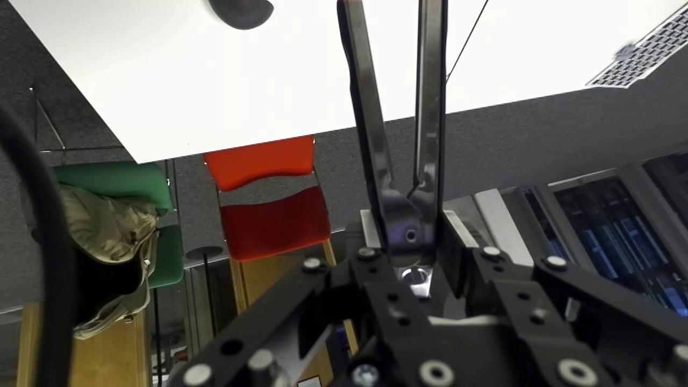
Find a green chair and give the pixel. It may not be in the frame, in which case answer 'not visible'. (123, 179)
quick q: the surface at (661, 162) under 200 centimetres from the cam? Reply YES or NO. NO
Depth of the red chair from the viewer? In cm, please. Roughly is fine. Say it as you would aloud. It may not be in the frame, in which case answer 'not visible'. One hundred seventy-one centimetres
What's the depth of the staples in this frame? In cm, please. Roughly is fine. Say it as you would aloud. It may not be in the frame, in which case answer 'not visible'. not visible
